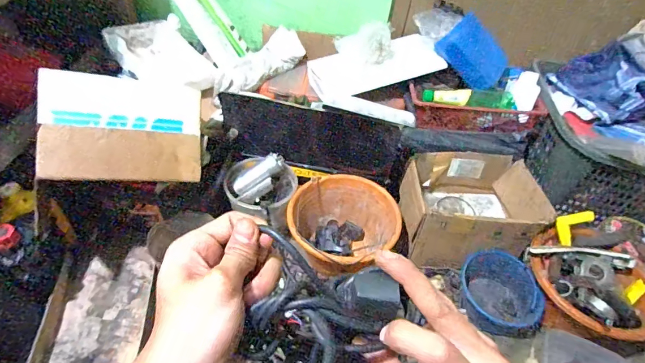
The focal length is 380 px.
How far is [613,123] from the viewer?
3.127 ft

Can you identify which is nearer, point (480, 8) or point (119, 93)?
point (119, 93)

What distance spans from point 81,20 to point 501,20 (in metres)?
1.073

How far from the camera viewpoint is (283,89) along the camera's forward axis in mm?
1034

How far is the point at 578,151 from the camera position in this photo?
888mm

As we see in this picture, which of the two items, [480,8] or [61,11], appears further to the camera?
[480,8]

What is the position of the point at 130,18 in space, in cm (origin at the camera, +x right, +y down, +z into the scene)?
(-51.5, -43.8, 101.3)

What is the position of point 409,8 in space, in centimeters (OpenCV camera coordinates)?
(23.9, -47.7, 104.1)

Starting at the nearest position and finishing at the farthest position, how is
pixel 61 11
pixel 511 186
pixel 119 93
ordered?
1. pixel 119 93
2. pixel 61 11
3. pixel 511 186

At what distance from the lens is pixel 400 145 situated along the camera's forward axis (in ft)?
3.199

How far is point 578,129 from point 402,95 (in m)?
0.444

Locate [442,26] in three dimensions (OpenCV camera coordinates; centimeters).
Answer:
(30.2, -39.2, 95.2)

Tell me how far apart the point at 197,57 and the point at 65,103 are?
1.522 ft

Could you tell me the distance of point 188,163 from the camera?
29.18 inches

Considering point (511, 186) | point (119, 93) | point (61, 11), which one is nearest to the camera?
point (119, 93)

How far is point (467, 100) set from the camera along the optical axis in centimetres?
92.5

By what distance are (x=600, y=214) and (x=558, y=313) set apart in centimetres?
28.2

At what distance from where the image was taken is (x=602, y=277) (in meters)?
0.796

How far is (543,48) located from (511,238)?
1.871 ft

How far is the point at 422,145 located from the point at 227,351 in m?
0.840

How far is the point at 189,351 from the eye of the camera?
204mm

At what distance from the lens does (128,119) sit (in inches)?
28.05
